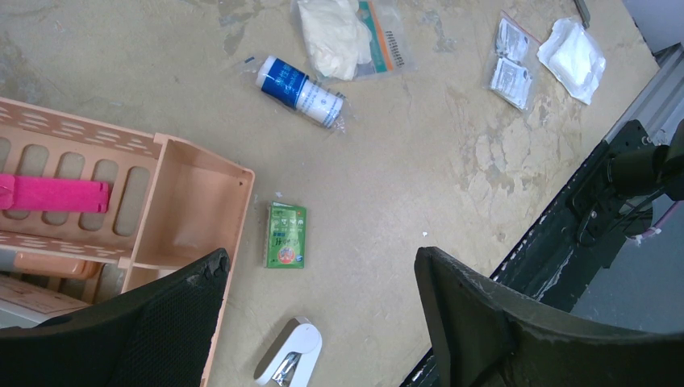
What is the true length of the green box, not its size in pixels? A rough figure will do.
~0.06m
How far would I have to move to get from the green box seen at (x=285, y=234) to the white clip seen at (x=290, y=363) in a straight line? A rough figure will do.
~0.11m
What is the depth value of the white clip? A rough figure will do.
~0.30m
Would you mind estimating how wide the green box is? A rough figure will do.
~0.03m
